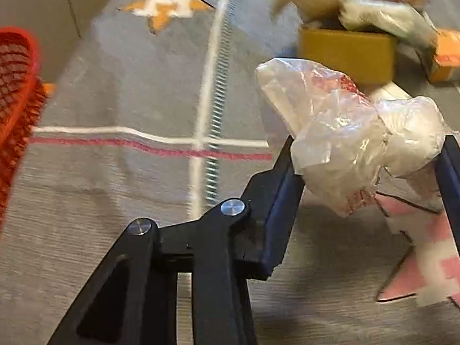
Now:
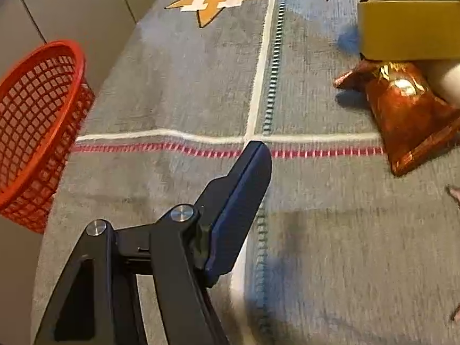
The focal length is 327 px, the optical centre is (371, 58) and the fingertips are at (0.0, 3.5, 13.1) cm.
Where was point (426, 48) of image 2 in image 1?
[354, 73]
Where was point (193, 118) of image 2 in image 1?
[146, 119]
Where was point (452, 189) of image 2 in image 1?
[373, 192]
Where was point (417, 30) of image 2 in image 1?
[348, 57]
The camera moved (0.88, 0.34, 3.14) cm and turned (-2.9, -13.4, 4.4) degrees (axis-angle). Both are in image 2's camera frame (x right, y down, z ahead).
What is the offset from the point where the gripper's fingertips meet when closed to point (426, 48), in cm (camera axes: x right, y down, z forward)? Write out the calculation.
Same point in image 1: (354, 73)
Lens distortion: small
Corrected for the turn = (354, 73) rotated by (2.9, 13.4, -4.4) degrees = (432, 55)
Shift in y = 55 - 48 = 7 px, too small to triangulate
Estimated depth ≈ 17.3 cm
Right of the camera = (x - centre x) × depth / focal length = (426 - 371) × 17.3 / 327 = 2.9 cm
Down from the camera = (y - centre y) × depth / focal length = (48 - 58) × 17.3 / 327 = -0.5 cm
Offset = (right, down, depth) - fingertips = (2.9, -0.5, 17.3) - (0.0, 3.5, 13.1) = (2.9, -4.0, 4.2) cm
Between the fingers? no
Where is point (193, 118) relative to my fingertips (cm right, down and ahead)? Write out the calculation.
Same point in image 1: (146, 119)
Lens distortion: too large to triangulate
Estimated depth ≈ 17.8 cm
Right of the camera ≈ -11.0 cm
Down from the camera ≈ 3.7 cm
Offset = (right, down, depth) - fingertips = (-11.0, 3.7, 17.8) - (0.0, 3.5, 13.1) = (-11.0, 0.2, 4.7) cm
Between the fingers? no
